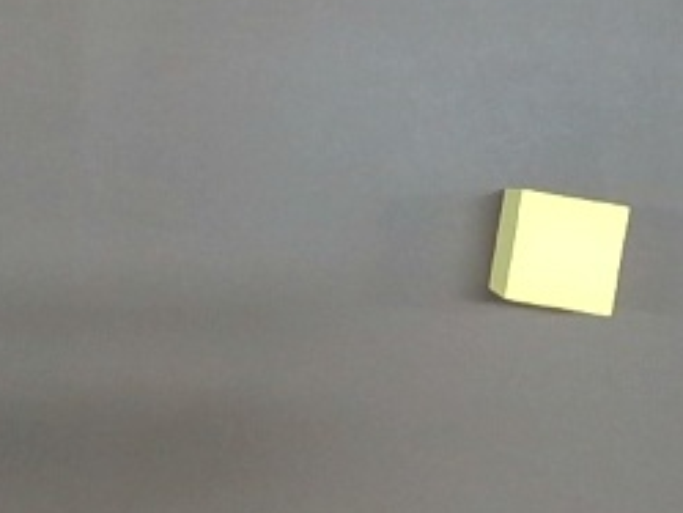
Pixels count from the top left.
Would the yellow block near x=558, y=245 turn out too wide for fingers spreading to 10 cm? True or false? false
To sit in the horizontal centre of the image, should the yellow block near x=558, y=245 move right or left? left
